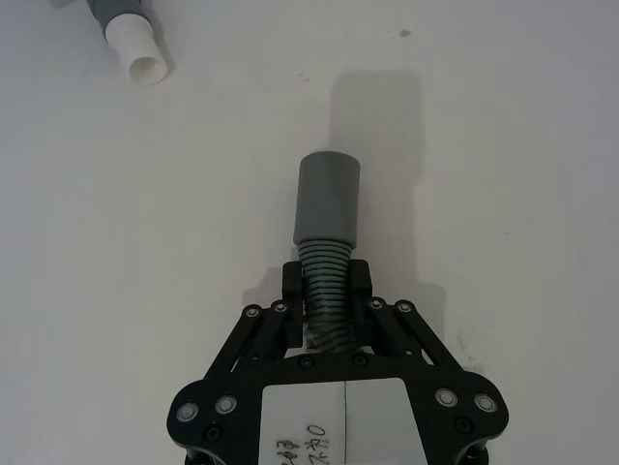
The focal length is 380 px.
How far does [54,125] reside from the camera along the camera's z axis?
0.221 metres

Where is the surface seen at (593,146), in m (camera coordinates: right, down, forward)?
(0.127, -0.038, 0.167)

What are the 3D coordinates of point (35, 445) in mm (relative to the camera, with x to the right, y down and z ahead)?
(-134, 104, 186)

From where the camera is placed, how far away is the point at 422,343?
0.138 m

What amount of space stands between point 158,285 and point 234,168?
7.1cm

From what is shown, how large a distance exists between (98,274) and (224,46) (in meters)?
0.141

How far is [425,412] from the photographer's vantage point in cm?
10.4

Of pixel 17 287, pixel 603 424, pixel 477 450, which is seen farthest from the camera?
pixel 17 287

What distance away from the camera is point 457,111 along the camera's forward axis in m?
0.181

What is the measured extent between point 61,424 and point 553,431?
0.729 ft

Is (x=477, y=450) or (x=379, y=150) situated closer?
(x=477, y=450)

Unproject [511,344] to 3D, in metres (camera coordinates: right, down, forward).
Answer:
(0.085, 0.047, 0.158)

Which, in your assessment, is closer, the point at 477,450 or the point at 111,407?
the point at 477,450

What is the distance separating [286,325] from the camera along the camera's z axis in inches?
5.98

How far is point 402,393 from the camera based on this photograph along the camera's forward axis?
108mm

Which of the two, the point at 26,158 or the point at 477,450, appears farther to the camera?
the point at 26,158

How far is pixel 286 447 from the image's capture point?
0.097 meters

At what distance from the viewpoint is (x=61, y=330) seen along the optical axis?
0.641 feet

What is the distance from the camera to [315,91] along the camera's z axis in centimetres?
19.6

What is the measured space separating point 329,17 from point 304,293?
14.7 cm

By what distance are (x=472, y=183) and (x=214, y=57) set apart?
6.00 inches

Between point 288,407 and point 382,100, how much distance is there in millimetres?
148

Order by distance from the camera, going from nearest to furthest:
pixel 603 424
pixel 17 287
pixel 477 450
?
pixel 477 450 → pixel 603 424 → pixel 17 287
